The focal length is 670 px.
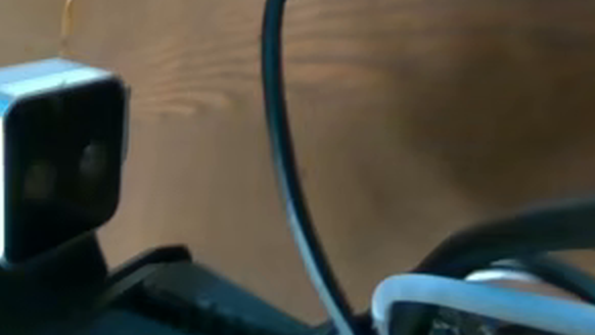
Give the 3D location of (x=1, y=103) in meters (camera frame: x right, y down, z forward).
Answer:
(-0.065, -0.014, 0.136)

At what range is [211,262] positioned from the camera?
1.601 feet

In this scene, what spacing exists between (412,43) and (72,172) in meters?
0.232

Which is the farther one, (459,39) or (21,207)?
(459,39)

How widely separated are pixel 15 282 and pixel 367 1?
0.279m

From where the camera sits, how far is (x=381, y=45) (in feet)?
1.214

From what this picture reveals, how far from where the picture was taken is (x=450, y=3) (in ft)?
1.099

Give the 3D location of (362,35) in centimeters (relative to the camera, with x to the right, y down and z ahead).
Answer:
(3.5, -7.5, 38.4)

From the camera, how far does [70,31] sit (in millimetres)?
893

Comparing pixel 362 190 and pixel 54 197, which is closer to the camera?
pixel 54 197

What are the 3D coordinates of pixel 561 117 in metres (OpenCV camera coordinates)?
(0.102, -0.020, 0.281)

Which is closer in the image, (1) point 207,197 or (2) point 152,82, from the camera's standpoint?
(1) point 207,197

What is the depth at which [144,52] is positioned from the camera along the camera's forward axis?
2.148 ft

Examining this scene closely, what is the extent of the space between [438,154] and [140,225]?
351mm

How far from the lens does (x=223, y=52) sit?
0.518 m

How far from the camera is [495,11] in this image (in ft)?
1.027

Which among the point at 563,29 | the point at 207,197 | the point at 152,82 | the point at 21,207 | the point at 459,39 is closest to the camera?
the point at 21,207

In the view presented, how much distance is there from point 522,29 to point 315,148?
0.143 metres

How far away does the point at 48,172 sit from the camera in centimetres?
15.1

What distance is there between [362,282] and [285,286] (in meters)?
0.069

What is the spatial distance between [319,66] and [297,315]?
0.150 metres

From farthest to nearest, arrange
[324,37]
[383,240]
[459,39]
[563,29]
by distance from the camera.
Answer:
[324,37] > [383,240] > [459,39] > [563,29]

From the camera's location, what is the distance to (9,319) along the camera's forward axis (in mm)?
159
